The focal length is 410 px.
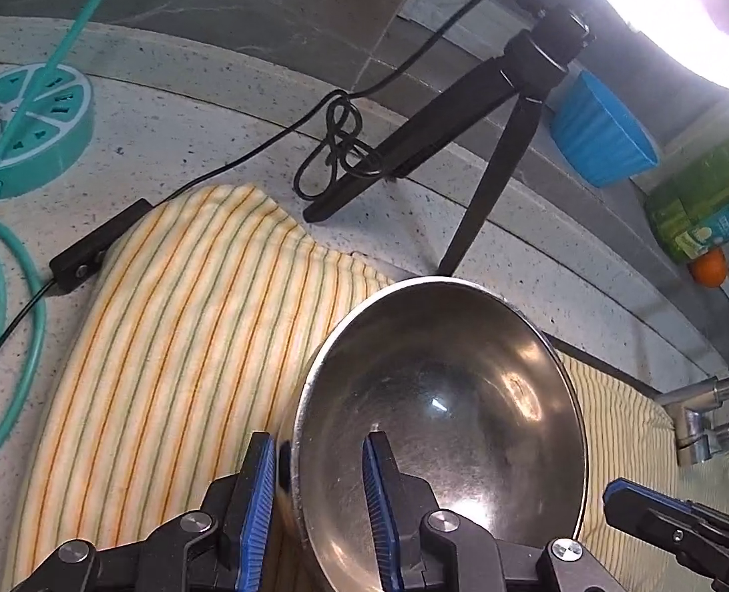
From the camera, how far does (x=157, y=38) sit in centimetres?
23.9

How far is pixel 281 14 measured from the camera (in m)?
0.235

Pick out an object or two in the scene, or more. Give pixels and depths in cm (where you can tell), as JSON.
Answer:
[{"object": "blue cup", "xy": [601, 135], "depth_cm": 29.4}, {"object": "green soap bottle", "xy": [721, 195]}, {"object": "large steel bowl", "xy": [454, 429], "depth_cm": 17.2}, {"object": "teal power hub", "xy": [24, 129], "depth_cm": 18.0}, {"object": "faucet", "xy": [728, 389]}]

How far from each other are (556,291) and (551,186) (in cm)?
10.7

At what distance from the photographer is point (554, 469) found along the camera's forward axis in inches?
6.61

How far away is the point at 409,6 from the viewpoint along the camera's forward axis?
0.311 metres

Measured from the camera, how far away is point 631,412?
32.4cm

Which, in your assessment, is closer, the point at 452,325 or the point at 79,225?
the point at 452,325

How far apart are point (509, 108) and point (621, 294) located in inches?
10.49

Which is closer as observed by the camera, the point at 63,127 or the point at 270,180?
the point at 63,127

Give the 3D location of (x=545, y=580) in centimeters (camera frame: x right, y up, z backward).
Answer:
(3.8, -5.4, -6.0)

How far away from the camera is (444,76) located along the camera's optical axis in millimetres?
298

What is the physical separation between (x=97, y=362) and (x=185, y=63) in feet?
0.771

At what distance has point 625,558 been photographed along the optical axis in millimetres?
247

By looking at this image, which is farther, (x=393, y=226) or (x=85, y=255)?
(x=393, y=226)

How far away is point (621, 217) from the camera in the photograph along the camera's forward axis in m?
0.357

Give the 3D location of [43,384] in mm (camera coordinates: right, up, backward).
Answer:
(-163, -41, -159)

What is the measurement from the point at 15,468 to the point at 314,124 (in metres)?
0.309
